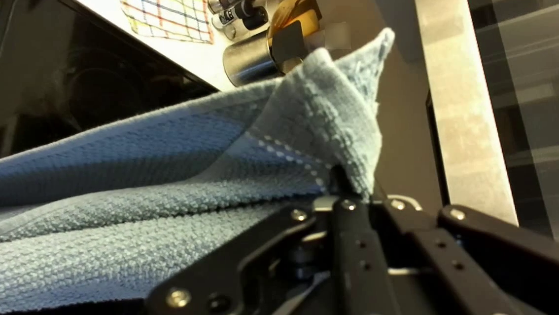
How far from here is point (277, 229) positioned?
114 mm

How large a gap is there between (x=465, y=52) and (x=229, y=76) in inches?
28.42

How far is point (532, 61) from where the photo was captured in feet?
1.374

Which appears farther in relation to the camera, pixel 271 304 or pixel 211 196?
pixel 211 196

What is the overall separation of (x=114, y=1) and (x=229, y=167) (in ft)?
2.627

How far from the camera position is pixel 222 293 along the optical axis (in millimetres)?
88

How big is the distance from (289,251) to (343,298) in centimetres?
4.1

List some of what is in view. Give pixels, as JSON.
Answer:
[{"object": "light blue towel", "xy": [179, 177]}]

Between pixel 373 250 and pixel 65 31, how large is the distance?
763 mm

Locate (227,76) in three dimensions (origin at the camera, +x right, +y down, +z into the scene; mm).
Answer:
(-153, -236, 1061)

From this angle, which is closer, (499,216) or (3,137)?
(499,216)

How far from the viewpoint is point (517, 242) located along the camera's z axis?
103mm

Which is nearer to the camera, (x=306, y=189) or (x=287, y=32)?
(x=306, y=189)

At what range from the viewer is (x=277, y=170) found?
155mm

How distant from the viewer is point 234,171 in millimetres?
160

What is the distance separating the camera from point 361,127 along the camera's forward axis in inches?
5.34

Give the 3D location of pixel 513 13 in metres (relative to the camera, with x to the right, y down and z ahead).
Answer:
(0.287, -0.176, 0.435)

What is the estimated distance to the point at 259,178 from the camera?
15.7cm
